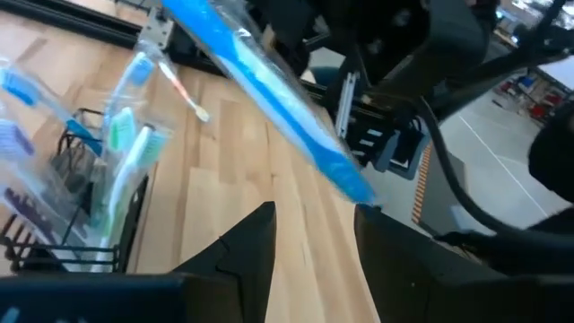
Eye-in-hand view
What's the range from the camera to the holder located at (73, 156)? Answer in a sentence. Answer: Seen from the camera, the holder located at (73, 156) lies at a depth of 296mm.
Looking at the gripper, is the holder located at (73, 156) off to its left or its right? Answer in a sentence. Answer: Relative to the end effector, the holder located at (73, 156) falls on the left.
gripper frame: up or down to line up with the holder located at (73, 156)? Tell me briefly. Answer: Move the gripper down.
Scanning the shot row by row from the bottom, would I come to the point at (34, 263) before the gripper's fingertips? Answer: Yes.
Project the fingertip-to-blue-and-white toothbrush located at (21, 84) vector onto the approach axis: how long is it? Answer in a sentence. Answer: In the pointing direction, the distance still to close between the jaws and the blue-and-white toothbrush located at (21, 84) is 122mm.
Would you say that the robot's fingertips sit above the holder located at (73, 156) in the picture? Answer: No.
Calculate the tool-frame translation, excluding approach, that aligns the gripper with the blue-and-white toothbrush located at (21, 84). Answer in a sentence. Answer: To center the blue-and-white toothbrush located at (21, 84) on the tool axis, the gripper moves 209mm to the left and 38mm up.
